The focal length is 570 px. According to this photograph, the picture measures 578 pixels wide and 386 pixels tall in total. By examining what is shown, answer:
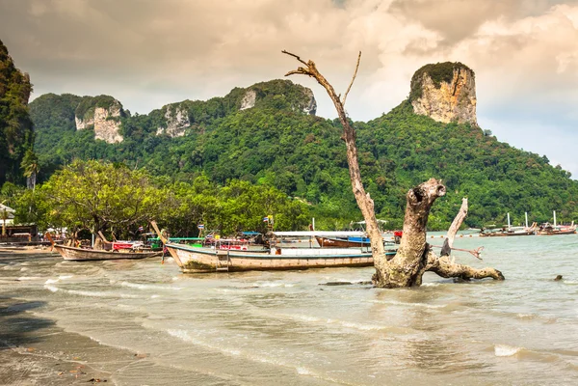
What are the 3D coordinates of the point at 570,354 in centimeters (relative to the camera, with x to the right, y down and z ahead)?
(494, 283, 993)

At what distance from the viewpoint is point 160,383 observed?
871cm

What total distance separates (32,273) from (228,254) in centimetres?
1183

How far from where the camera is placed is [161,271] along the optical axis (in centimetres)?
3203

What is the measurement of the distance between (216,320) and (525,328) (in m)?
7.38

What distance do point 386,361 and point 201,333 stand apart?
4.75m

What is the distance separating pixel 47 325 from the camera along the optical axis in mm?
14086

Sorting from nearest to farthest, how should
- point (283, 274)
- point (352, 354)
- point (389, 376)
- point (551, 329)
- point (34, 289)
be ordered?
point (389, 376) → point (352, 354) → point (551, 329) → point (34, 289) → point (283, 274)

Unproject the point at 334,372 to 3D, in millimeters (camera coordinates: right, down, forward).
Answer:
(743, 2901, 9188)

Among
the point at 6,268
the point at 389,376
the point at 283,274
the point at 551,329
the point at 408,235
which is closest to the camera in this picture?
the point at 389,376

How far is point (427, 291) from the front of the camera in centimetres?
1930

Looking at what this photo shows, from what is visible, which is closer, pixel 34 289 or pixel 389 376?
pixel 389 376

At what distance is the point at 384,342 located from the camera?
11422mm

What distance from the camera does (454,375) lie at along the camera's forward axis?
877 cm

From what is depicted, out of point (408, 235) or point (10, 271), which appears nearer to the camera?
point (408, 235)

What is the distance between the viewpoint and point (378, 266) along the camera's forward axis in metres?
20.3

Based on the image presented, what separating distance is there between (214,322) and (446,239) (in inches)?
426

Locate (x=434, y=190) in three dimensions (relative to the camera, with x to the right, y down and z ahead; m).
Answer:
(4.64, -0.08, 18.00)

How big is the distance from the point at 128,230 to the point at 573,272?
43076mm

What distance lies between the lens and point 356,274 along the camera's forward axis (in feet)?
92.6

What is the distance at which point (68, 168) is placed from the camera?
61.8 metres

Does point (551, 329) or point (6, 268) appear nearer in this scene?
point (551, 329)

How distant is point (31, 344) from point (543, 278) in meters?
21.0
